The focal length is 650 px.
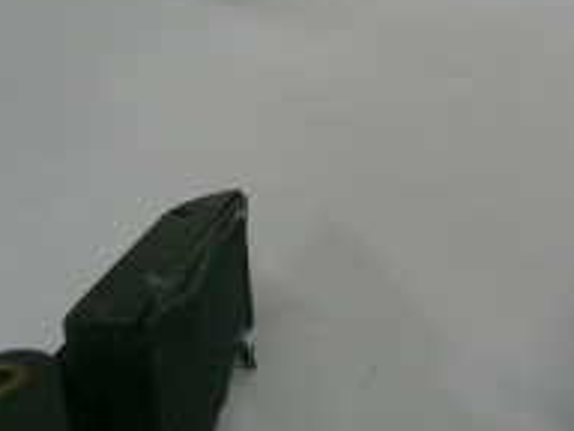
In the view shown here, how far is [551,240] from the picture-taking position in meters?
0.093

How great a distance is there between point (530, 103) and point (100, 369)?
8.1 cm

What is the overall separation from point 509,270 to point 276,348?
0.035 metres

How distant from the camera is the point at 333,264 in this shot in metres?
0.097

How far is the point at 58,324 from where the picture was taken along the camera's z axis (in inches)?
3.91

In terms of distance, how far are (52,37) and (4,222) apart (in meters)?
0.044

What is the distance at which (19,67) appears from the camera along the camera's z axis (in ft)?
0.433

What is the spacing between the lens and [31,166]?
0.375ft

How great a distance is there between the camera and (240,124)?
11.4 centimetres

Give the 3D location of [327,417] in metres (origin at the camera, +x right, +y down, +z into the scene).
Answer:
(0.006, 0.027, 0.087)

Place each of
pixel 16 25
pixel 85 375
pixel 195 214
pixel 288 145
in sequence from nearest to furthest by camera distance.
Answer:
1. pixel 85 375
2. pixel 195 214
3. pixel 288 145
4. pixel 16 25

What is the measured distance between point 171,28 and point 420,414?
0.291 ft

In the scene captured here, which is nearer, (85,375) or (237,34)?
(85,375)

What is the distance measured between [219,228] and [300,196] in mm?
22

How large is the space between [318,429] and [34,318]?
1.73 inches

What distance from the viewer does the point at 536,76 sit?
0.112 metres

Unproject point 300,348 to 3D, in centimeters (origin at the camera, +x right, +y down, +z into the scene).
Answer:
(0.2, 1.8, 9.2)

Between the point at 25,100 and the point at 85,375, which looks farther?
the point at 25,100

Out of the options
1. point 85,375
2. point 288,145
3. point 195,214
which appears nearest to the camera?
point 85,375

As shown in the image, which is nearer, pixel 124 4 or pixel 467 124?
pixel 467 124

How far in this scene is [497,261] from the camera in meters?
0.093

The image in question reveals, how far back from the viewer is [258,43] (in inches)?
5.00

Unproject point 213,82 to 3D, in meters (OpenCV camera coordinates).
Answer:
(-0.013, -0.024, 0.122)
